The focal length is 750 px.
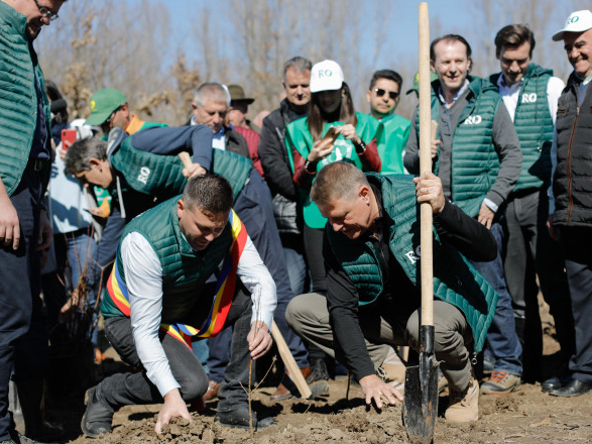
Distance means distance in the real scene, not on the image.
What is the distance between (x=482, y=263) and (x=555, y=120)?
3.40ft

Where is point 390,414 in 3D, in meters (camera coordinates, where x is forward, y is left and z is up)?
(3.60, -0.46, -0.93)

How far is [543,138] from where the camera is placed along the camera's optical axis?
497 centimetres

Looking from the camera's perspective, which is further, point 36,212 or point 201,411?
point 201,411

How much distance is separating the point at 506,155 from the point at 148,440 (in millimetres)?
2760

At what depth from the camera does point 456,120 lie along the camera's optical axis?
4870mm

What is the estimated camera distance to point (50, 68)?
1696 cm

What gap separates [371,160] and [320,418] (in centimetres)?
181

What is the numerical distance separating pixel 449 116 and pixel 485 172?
17.4 inches

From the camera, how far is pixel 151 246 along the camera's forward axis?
389cm

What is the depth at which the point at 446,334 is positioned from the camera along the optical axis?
376 cm

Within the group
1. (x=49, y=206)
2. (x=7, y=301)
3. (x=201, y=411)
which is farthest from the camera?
(x=49, y=206)

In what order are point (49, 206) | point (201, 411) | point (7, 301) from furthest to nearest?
point (49, 206) → point (201, 411) → point (7, 301)

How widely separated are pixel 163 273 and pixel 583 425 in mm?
2279

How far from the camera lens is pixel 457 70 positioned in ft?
16.2

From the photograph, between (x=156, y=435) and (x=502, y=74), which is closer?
(x=156, y=435)

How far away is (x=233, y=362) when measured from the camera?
4.15 m

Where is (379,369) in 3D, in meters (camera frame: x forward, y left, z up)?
(4.28, -0.48, -0.85)

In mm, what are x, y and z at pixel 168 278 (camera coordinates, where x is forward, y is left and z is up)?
(4004, 675, -298)

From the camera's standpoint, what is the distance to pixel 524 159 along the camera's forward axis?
497cm

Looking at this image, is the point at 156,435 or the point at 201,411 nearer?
the point at 156,435

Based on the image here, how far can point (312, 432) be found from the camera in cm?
362

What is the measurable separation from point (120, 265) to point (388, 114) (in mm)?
2723
